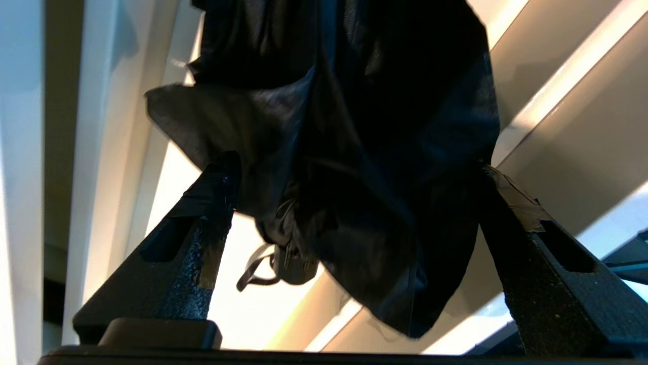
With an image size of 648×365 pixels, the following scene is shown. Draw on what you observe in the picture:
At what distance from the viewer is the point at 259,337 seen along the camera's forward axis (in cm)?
35.6

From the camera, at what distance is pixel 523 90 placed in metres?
0.162

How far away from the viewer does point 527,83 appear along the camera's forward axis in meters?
0.161

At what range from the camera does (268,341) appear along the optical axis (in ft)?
1.174

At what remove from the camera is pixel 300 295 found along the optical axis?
0.317 m

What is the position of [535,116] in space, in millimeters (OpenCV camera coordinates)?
(104, -33, 160)

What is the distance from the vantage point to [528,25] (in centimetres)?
16.9

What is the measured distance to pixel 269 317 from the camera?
0.336m

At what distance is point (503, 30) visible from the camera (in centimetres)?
18.0

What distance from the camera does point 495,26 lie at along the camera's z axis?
0.180 metres
